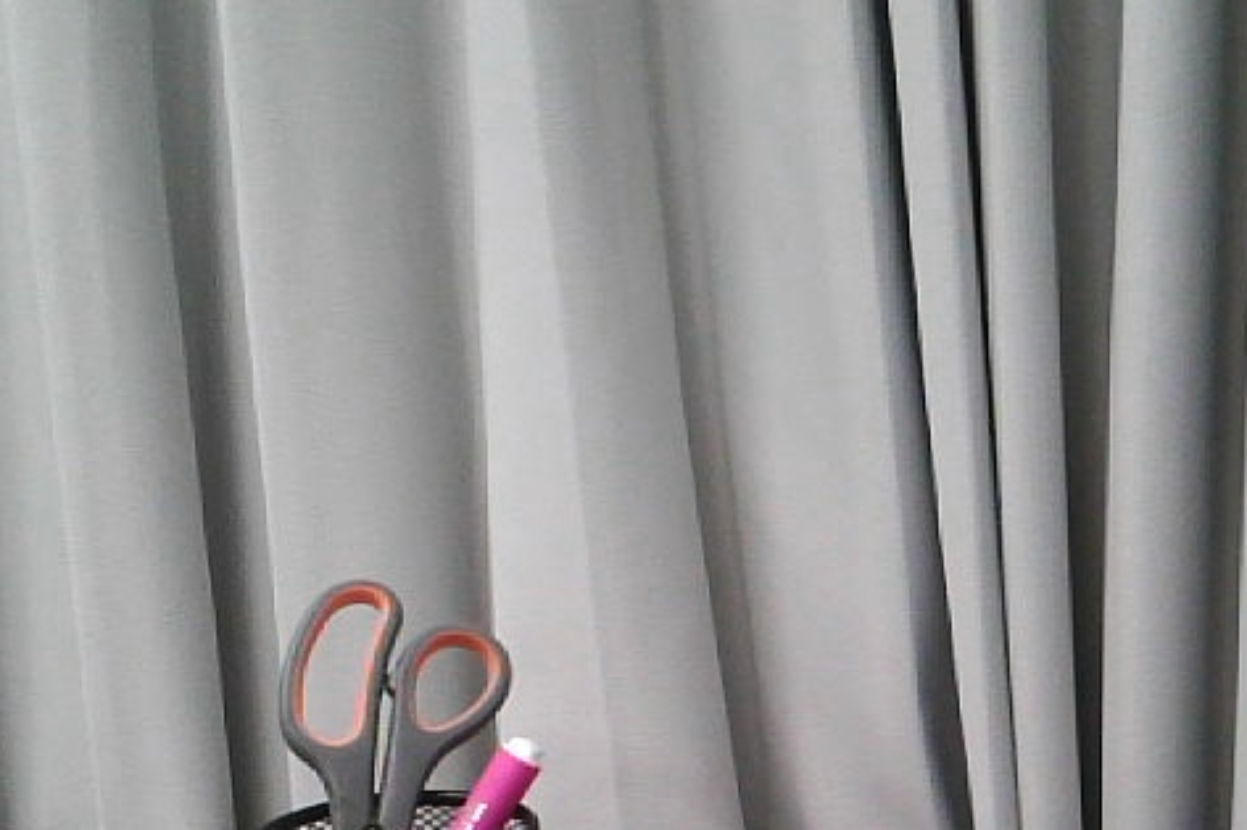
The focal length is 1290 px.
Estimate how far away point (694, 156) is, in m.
0.637
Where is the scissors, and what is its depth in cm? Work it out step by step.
Location: (367, 820)
Opposite edges: (285, 669), (435, 763)
Span in pixels = sqrt((435 - 285)**2 + (763 - 669)**2) = 177 px
True span ~ 6.1 cm
Depth = focal length * true span / span in pixels = 1290 * 6.1 / 177 = 44.5 cm
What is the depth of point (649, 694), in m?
0.637
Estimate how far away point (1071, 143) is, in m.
0.602
